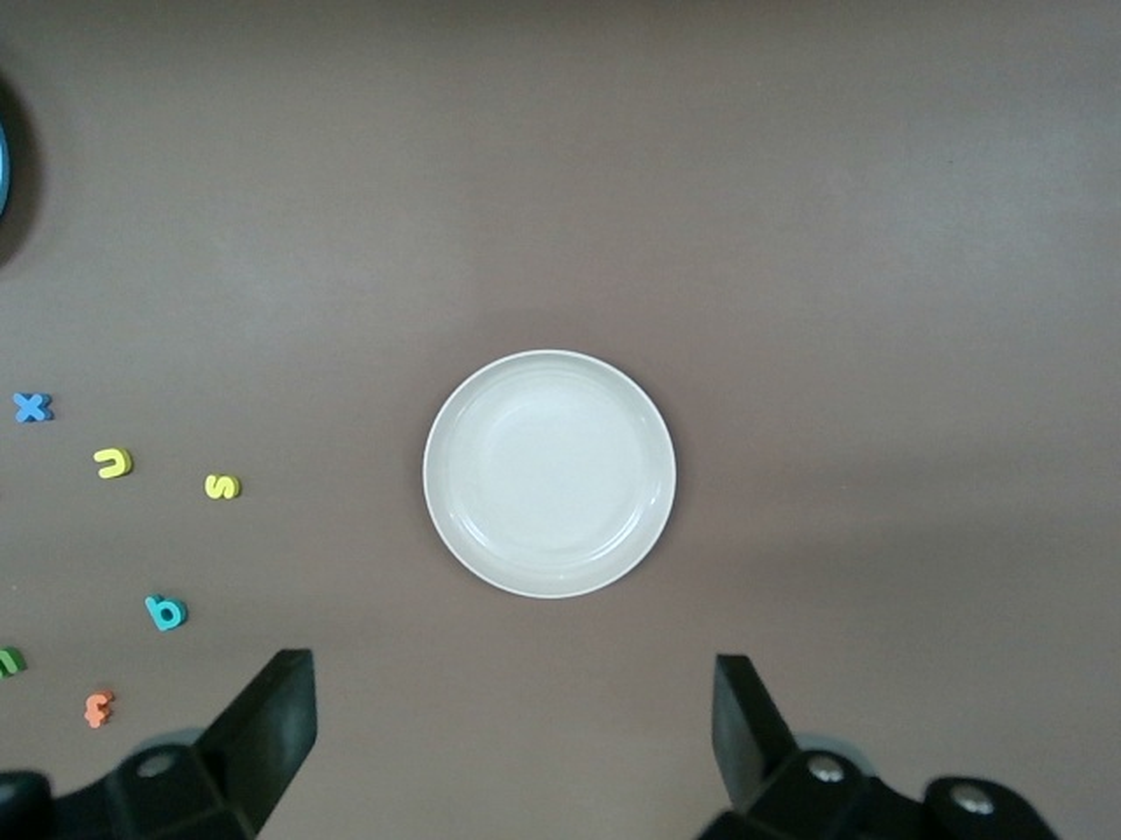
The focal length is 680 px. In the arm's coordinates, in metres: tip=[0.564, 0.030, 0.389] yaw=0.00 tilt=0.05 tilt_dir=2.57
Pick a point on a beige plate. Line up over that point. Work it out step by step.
Beige plate: at (547, 475)
Going straight down, the gripper lands at: (567, 453)
Error right in the picture ≈ -0.017 m
Error up in the picture ≈ -0.017 m
Picture right, in the arm's axes = (cos(yaw), sin(yaw)) = (cos(0.00), sin(0.00)) = (1.000, 0.000)
Picture up, in the arm's axes = (-sin(yaw), cos(yaw)) = (0.000, 1.000)
Move = error right × picture right + error up × picture up = -0.017 × (1.000, 0.000) + (-0.017) × (0.000, 1.000) = (-0.017, -0.017) m
Target = tip + move = (0.564, 0.030) + (-0.017, -0.017) = (0.547, 0.013) m
Distance to move = √((-0.017)² + (-0.017)²) = 0.024 m
Already lined up (within 0.02 m)? 0.024 ≥ 0.02, so no
